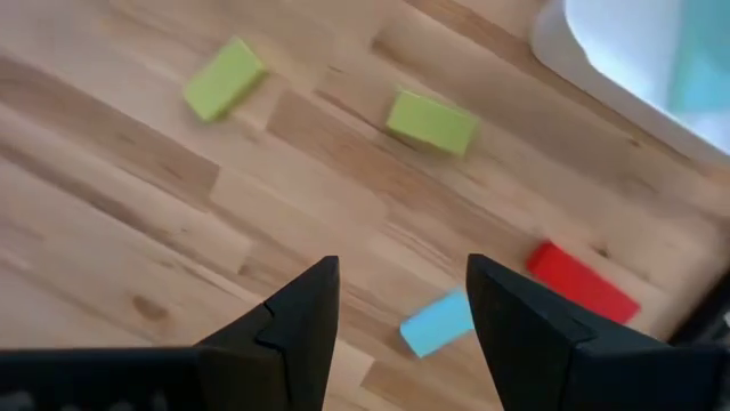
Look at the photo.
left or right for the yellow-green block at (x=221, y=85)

left

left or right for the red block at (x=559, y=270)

right

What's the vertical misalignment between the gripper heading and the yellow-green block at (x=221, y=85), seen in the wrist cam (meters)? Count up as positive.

0.043

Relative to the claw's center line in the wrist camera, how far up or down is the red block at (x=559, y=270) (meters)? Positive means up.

-0.094

